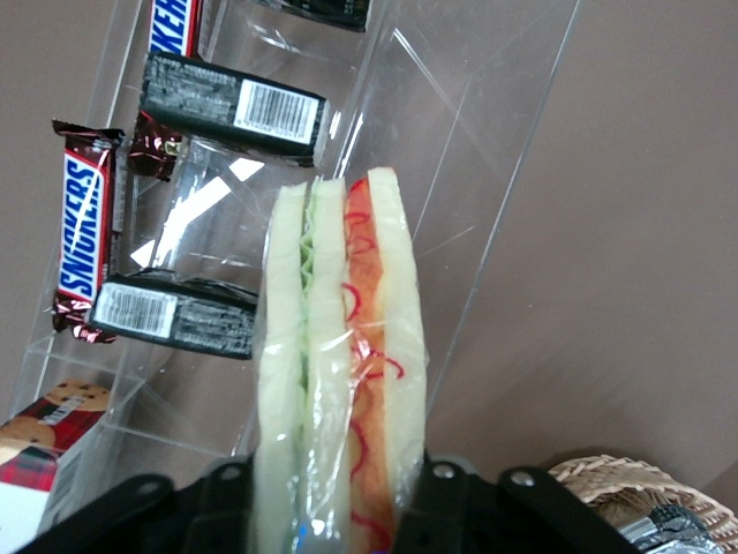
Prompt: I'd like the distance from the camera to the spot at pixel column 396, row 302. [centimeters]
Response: Approximately 14.0 cm

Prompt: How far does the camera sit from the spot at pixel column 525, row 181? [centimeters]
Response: Approximately 34.3 cm

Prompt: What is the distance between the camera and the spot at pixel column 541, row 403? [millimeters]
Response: Approximately 372 mm

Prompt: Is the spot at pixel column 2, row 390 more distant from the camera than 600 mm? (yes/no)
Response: No

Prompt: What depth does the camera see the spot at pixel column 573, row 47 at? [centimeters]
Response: Approximately 33.1 cm

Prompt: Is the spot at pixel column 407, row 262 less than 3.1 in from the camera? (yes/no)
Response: No

